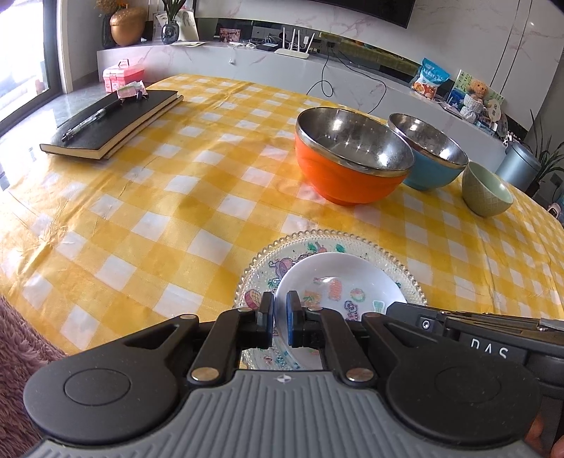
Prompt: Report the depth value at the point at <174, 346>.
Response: 7.1 cm

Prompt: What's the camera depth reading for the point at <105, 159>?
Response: 26.2 cm

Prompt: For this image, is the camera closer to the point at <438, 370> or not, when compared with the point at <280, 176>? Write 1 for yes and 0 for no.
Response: 1

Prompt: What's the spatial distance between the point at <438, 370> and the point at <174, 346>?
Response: 7.7 cm

